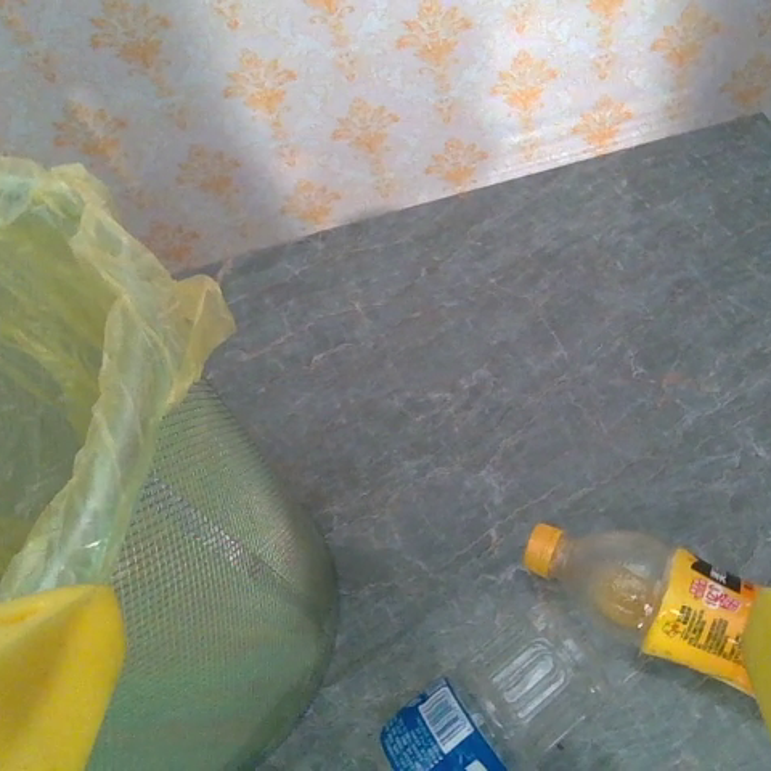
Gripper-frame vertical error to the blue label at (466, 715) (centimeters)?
Target offset 22.6 cm down.

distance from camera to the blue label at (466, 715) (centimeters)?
It's 32.4 cm away.

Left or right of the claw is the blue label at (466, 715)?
The answer is right.

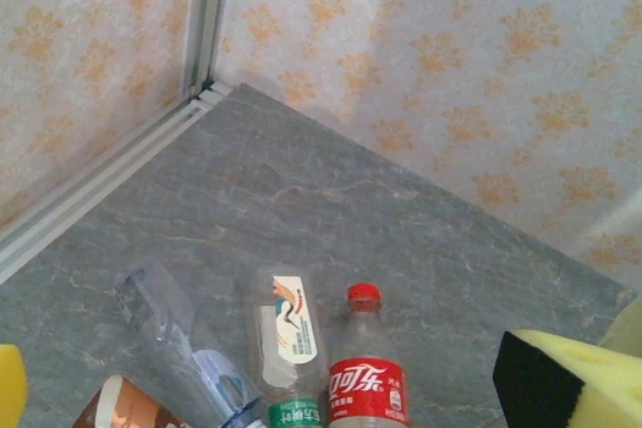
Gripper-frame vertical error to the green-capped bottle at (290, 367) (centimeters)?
Target offset 22.3 cm down.

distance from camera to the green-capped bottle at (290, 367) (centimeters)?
It's 37.5 cm away.

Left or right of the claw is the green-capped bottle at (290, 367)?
The answer is right.

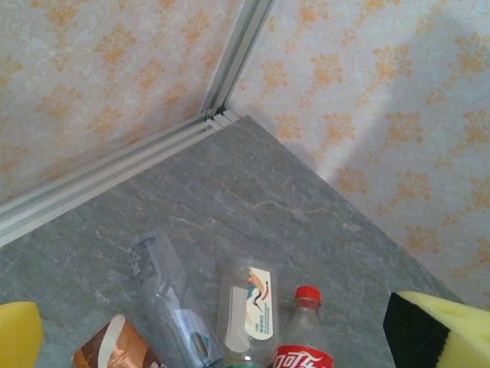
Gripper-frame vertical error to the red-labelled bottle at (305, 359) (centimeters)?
Target offset 24.2 cm down.

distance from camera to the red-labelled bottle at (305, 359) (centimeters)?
It's 35.1 cm away.

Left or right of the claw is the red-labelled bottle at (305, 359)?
The answer is right.

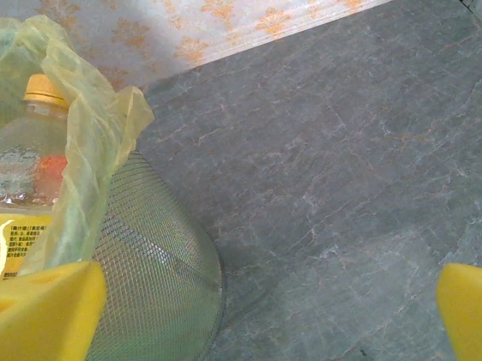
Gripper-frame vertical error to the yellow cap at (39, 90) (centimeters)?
Target offset 1.7 cm up.

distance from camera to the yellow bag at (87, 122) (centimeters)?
It's 15.2 cm away.

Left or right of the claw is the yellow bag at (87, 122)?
The answer is left.

